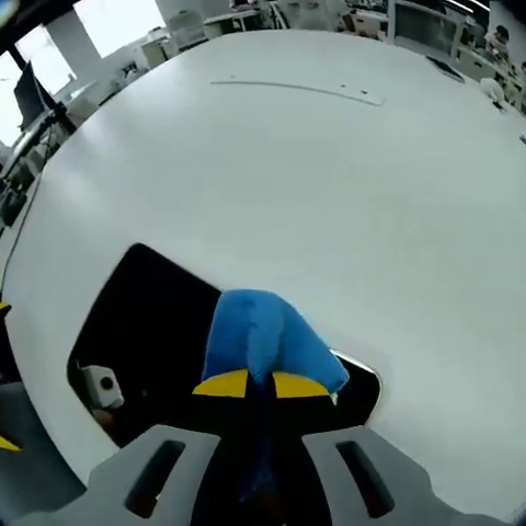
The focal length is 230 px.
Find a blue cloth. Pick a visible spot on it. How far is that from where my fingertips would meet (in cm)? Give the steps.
Where the fingertips would meet: at (269, 362), depth ≈ 12.8 cm
Blue cloth: at (259, 334), depth ≈ 11.8 cm
Ahead = object depth - fingertip depth = 11.8 - 12.8 = -1.0 cm
Right of the fingertips ≈ -0.7 cm
Down from the fingertips ≈ -2.1 cm
Straight-line distance = √(ahead² + right² + down²) = √((-1.0)² + (-0.7)² + (-2.1)²) = 2.4 cm
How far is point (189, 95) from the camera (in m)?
0.319
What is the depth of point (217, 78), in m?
0.334
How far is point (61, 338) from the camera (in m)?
0.181
